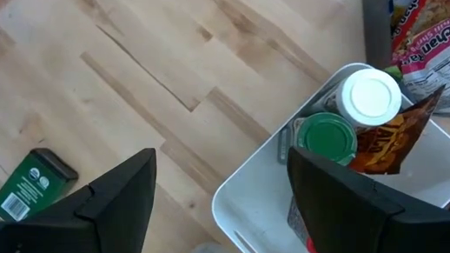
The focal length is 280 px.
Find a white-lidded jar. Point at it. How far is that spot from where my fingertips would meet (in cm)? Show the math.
Where the fingertips would meet: at (229, 163), depth ≈ 10.9 cm
White-lidded jar: at (373, 96), depth ≈ 21.4 cm
Ahead = object depth - fingertip depth = 21.4 - 10.9 = 10.5 cm
Right of the fingertips ≈ 12.0 cm
Down from the fingertips ≈ -3.2 cm
Straight-line distance = √(ahead² + right² + down²) = √(10.5² + 12.0² + (-3.2)²) = 16.3 cm
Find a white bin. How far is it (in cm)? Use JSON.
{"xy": [251, 195], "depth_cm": 31.7}
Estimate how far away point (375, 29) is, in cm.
30.6
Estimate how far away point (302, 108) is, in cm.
27.3
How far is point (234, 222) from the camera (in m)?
0.307
